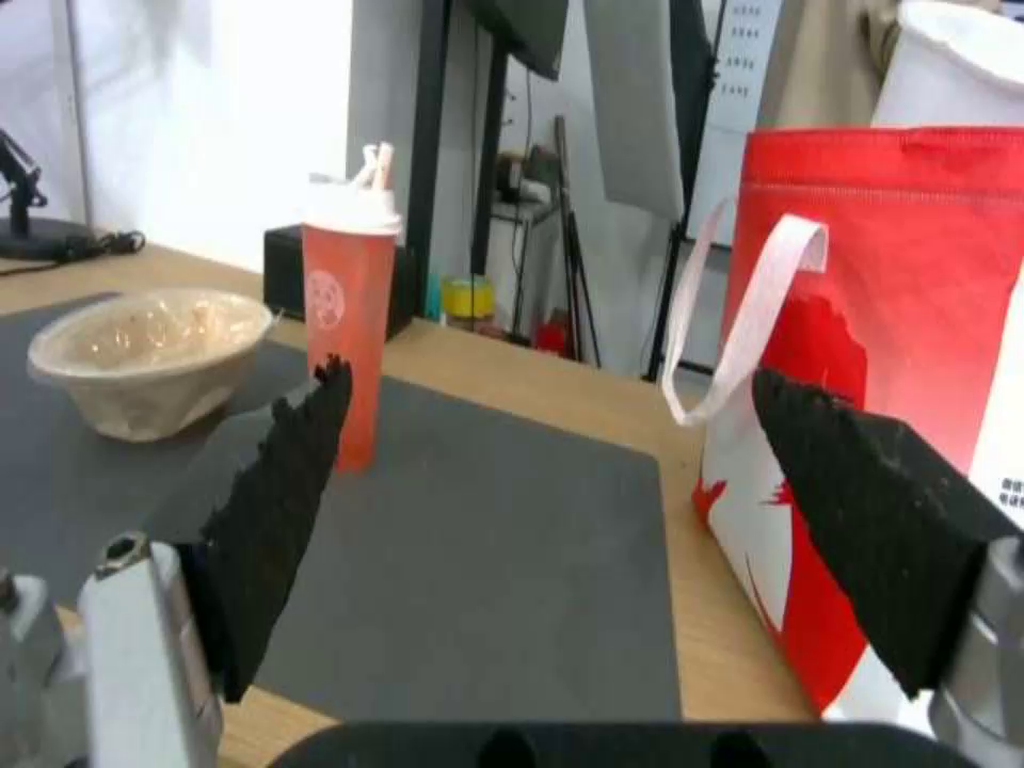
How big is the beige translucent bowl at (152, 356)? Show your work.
Physical span: about 14.1 cm
Opposite edges: (142, 295), (167, 436)
Span in pixels = sqrt((167 - 142)^2 + (436 - 295)^2) = 143 px
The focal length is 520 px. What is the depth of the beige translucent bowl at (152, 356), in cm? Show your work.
Depth = focal length * physical span / span in pixels = 520 * 14.1 / 143 = 51.3 cm
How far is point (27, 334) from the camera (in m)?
0.592
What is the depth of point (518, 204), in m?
2.025
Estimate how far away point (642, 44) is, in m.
1.580
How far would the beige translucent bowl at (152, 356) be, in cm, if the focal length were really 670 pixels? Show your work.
Depth = focal length * physical span / span in pixels = 670 * 14.1 / 143 = 66.1 cm
